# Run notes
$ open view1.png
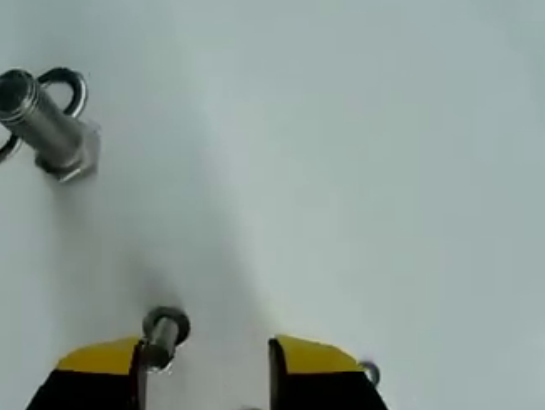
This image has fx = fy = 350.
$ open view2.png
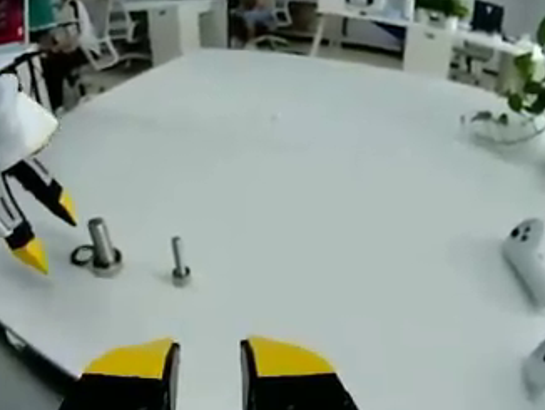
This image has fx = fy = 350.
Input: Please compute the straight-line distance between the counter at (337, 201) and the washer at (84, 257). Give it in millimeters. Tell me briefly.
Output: Around 338 millimetres, point to point.
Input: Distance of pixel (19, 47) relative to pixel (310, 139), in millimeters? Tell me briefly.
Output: Estimated: 675 millimetres.
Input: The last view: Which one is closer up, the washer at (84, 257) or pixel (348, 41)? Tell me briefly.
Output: It's the washer at (84, 257).
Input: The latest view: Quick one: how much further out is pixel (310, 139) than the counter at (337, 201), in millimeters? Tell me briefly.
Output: My estimate is 151 millimetres.
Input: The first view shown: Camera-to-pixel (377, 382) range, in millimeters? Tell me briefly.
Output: The camera is 162 millimetres from pixel (377, 382).
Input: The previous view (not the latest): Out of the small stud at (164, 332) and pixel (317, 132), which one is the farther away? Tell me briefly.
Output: My answer is pixel (317, 132).
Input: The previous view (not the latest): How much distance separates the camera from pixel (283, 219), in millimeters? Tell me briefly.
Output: Its depth is about 167 millimetres.
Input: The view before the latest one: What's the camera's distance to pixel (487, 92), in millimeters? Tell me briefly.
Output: Approximately 216 millimetres.
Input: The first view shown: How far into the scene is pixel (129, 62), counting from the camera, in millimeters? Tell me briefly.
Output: Estimated at 167 millimetres.
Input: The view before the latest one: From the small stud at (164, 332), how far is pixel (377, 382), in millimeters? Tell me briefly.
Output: 110 millimetres or so.
